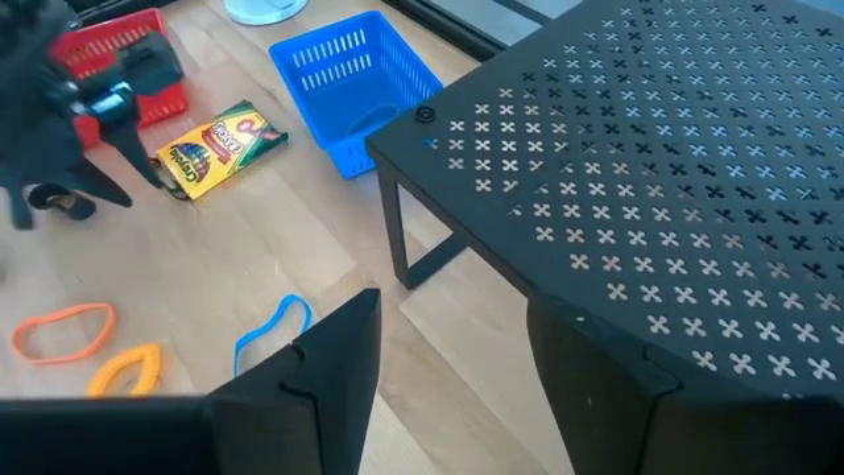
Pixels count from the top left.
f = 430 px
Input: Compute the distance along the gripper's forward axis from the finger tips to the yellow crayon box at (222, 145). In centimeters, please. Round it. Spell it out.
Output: thirty centimetres
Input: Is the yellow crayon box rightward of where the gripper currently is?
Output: no
